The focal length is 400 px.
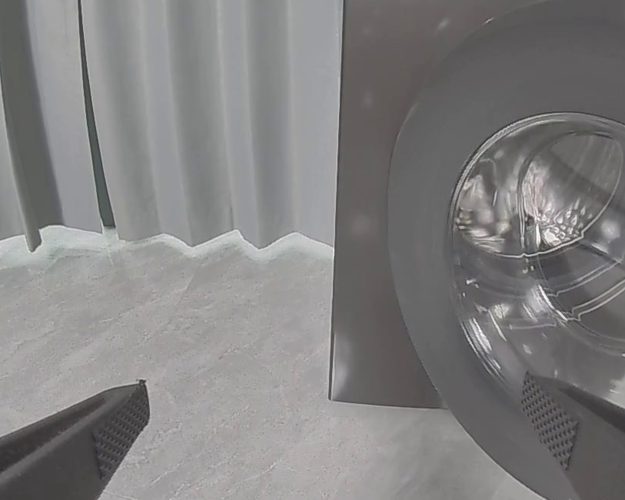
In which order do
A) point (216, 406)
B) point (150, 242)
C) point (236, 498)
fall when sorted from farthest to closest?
point (150, 242) > point (216, 406) > point (236, 498)

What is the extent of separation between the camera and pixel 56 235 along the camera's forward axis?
122.9 cm

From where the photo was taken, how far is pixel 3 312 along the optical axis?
91.5cm

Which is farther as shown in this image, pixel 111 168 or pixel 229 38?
pixel 111 168

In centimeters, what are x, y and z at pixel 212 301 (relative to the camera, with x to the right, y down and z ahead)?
(-25.3, 13.4, 101.4)

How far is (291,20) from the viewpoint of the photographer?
880 mm

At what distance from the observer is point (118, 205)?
3.743ft

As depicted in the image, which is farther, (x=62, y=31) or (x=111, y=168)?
(x=111, y=168)

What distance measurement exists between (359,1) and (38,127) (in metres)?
1.08

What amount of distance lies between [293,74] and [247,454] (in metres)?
0.85

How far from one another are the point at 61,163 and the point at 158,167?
0.32 m

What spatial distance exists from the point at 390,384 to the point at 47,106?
1154 mm

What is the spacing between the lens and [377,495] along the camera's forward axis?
60.6 cm

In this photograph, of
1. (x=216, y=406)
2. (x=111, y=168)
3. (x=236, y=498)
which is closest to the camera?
(x=236, y=498)

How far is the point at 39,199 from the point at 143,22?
24.70 inches

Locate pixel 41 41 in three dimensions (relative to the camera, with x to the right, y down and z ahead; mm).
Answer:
(-763, -550, 887)

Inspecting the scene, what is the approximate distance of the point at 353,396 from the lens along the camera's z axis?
2.379 feet

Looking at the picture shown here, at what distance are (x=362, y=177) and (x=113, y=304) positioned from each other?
2.600ft

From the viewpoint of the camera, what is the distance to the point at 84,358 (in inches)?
32.46

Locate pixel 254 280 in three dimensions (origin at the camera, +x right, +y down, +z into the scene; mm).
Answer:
(-155, 85, 1087)

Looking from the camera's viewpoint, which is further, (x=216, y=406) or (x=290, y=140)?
(x=290, y=140)

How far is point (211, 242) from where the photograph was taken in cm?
124.1

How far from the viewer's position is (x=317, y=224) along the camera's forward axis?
45.86 inches
